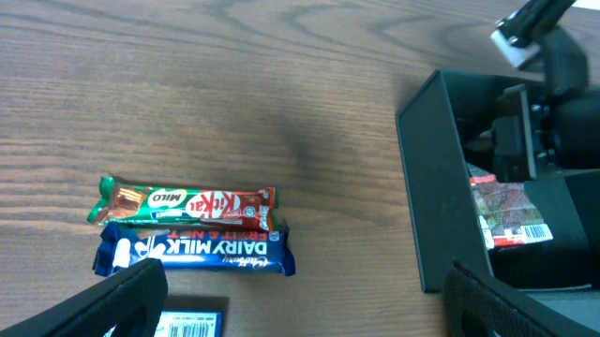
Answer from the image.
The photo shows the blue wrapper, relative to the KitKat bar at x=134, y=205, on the right.
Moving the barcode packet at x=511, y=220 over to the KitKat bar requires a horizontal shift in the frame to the left.
